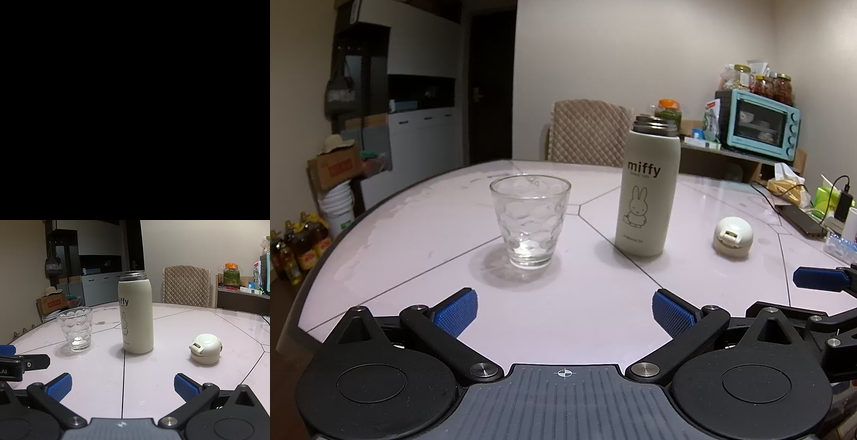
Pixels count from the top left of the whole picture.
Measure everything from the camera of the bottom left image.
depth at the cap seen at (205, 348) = 26.8 cm
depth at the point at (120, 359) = 31.7 cm
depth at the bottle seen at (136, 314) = 29.4 cm
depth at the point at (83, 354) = 34.7 cm
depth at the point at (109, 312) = 68.1 cm
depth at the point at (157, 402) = 20.5 cm
